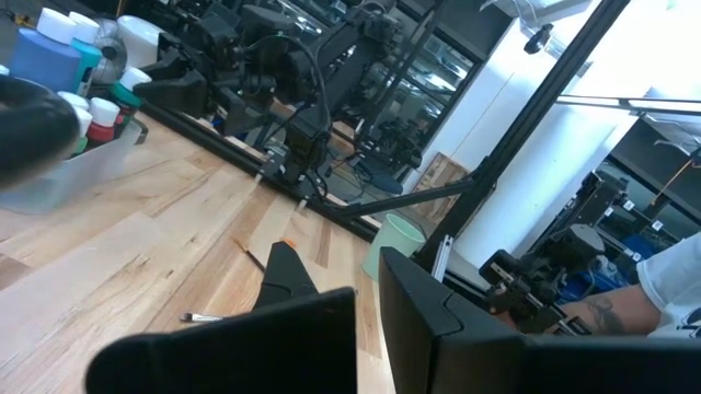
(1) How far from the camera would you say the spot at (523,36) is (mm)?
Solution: Somewhere near 3750mm.
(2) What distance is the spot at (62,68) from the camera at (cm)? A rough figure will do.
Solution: Roughly 36cm from the viewpoint.
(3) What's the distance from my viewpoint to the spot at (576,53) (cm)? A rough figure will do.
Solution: Somewhere near 69cm.
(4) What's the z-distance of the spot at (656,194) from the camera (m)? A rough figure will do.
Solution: Close to 3.71m.
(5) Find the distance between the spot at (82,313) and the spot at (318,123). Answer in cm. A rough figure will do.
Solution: It comes to 51cm.
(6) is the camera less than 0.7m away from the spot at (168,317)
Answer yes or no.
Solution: yes
